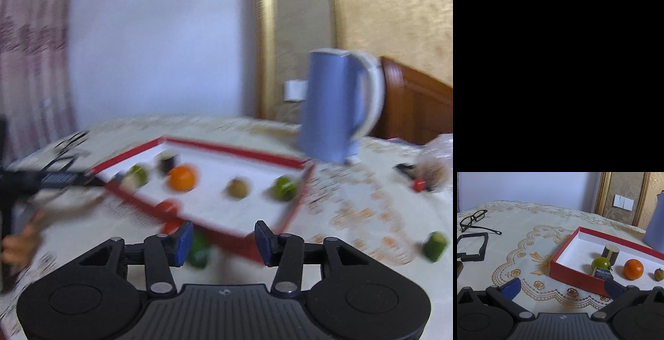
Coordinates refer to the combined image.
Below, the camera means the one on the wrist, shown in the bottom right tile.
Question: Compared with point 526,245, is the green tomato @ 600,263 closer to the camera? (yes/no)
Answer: Yes.

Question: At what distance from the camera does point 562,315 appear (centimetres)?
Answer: Around 6.1 centimetres.

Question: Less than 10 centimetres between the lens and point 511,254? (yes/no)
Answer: No.

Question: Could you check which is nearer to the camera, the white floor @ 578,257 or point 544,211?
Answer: The white floor @ 578,257.

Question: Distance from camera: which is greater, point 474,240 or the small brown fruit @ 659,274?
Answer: Point 474,240.

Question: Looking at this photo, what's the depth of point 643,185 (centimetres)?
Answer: Around 70.6 centimetres.

